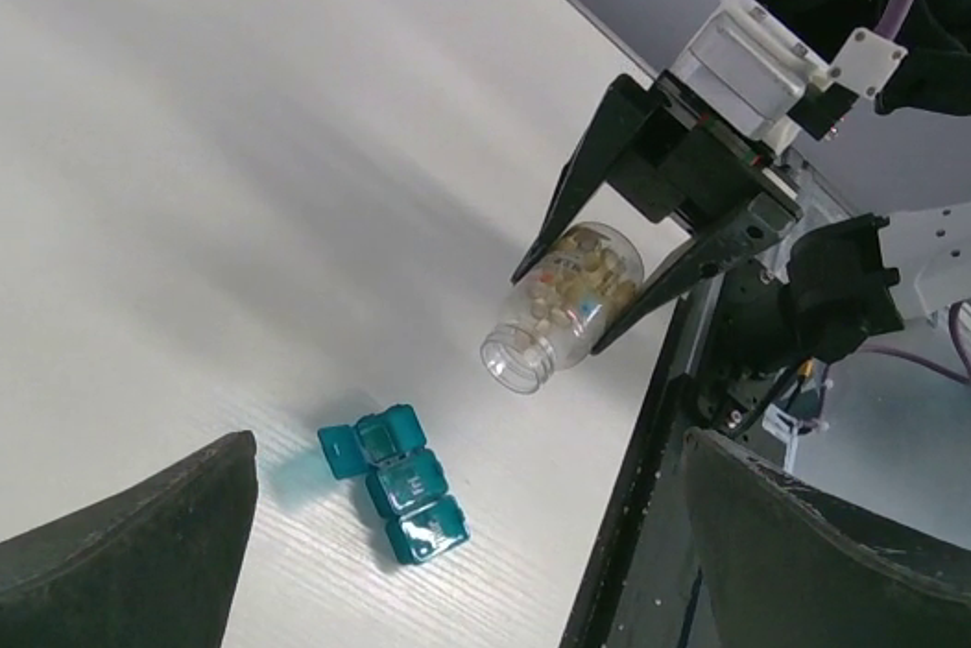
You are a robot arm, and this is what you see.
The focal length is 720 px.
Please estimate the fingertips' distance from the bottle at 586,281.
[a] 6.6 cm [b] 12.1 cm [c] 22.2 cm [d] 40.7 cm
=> [c] 22.2 cm
